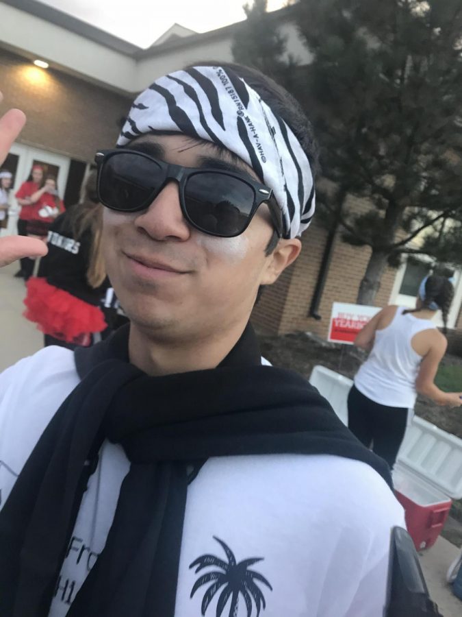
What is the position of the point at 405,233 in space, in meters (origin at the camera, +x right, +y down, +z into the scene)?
(2.84, -1.22, 7.66)

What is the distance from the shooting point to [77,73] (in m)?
10.3

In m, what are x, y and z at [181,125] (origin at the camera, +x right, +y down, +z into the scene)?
(-0.11, -0.40, 1.04)

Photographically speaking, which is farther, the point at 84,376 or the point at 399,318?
the point at 399,318

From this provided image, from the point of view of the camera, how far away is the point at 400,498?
10.9ft

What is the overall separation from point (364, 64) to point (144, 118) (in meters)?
5.55

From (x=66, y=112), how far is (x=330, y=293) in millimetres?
7219

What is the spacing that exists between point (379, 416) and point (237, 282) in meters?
2.78

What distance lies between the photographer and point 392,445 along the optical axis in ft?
11.3

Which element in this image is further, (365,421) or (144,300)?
(365,421)

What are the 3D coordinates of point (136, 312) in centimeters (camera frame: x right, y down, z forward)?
(-21, 1, 102)

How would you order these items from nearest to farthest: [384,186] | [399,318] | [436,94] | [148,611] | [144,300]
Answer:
1. [148,611]
2. [144,300]
3. [399,318]
4. [436,94]
5. [384,186]

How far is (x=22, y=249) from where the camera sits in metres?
1.01

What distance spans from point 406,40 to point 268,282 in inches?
223

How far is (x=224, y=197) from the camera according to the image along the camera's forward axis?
1.03 m

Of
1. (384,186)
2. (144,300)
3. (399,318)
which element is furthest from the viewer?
(384,186)

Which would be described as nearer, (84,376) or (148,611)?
(148,611)

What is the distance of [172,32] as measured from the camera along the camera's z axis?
53.8 feet

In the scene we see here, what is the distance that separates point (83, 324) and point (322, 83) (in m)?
4.62

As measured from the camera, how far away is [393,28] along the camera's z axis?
586 cm

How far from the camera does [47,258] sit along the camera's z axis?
366 centimetres

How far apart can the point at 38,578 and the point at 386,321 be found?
122 inches

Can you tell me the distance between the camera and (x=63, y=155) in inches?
432
